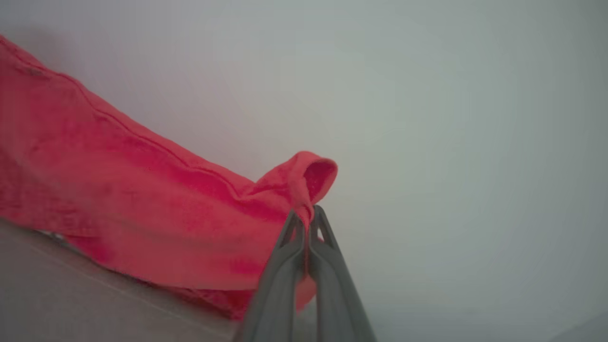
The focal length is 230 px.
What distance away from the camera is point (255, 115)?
190 millimetres

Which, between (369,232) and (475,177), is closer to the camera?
(475,177)

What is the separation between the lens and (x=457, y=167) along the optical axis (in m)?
0.180

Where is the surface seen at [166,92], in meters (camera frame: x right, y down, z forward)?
(-0.117, -0.067, 0.198)

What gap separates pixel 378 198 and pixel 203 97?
0.171m

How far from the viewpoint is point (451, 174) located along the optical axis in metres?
0.183

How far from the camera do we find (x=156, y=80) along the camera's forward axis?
198 millimetres

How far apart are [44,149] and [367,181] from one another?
267mm

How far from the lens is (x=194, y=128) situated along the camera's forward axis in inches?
8.16

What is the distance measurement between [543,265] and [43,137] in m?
0.451

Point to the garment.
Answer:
[142, 204]

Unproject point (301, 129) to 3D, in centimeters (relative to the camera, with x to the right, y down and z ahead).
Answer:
(-0.2, -3.3, 18.9)

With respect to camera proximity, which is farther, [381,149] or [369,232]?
[369,232]

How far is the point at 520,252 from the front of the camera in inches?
8.22

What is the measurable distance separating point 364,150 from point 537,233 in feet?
0.554

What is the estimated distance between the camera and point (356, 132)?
7.14 inches

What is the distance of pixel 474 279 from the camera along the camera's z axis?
9.46 inches
